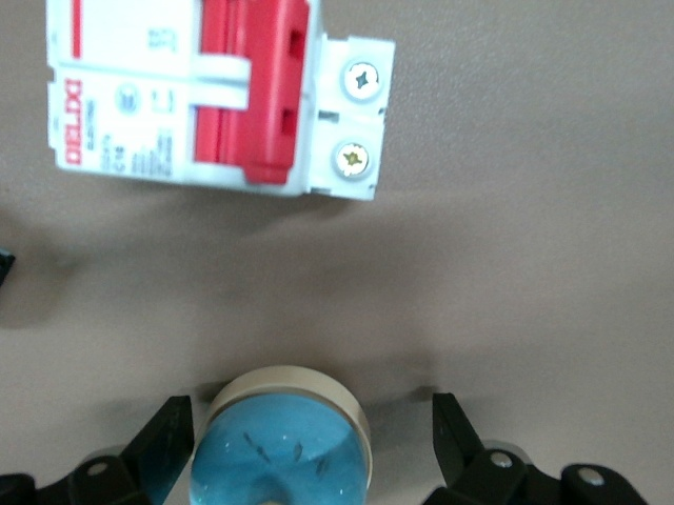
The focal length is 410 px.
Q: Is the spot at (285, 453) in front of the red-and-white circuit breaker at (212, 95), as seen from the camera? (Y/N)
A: N
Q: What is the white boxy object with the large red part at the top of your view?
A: It is a circuit breaker.
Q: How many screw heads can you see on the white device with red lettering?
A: Two
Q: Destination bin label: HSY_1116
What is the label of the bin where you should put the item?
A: HSY_1116
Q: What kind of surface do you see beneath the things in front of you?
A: It is a plain, greyish-beige surface.
